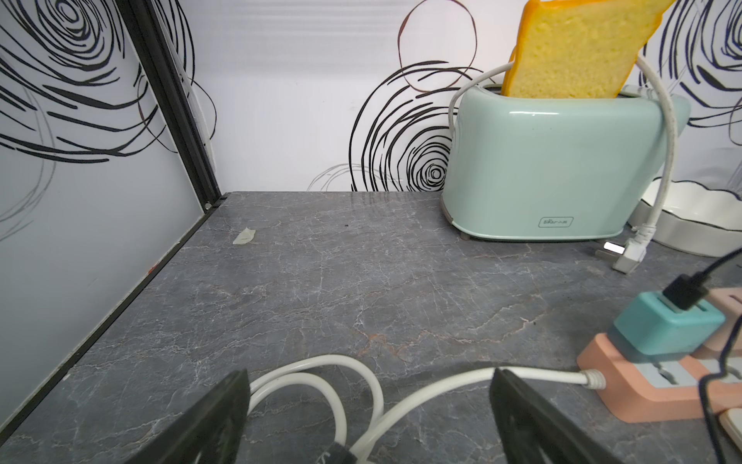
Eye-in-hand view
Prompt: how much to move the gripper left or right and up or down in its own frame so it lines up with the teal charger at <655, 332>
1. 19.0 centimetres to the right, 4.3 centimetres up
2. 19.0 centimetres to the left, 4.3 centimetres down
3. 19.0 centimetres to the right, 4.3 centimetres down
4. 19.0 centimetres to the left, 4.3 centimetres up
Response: 3

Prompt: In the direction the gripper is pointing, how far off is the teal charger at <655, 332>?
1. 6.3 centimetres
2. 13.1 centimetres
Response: 1

